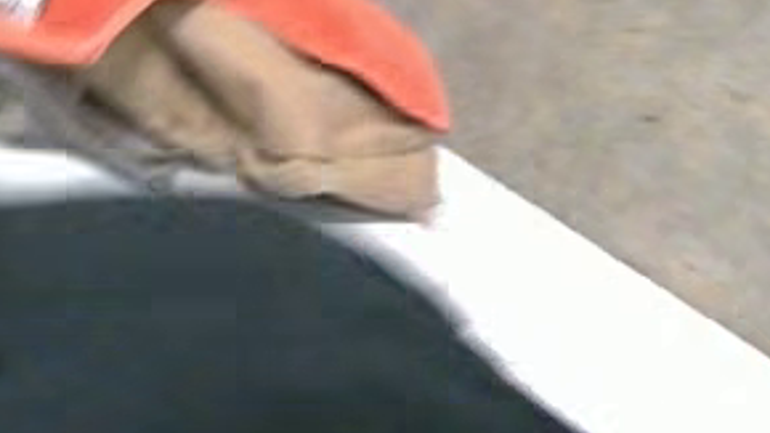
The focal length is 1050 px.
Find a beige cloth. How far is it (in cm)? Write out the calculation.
Position in the image: (197, 73)
Opposite edges: (237, 174), (298, 53)
Apparent size = √((298 - 237)² + (174 - 53)²) = 136 px
Actual size ≈ 7.6 cm
Depth = focal length × actual size / apparent size = 1050 × 7.6 / 136 = 58.7 cm
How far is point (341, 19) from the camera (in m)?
0.626
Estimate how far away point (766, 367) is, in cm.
64.9
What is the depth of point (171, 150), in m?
0.563
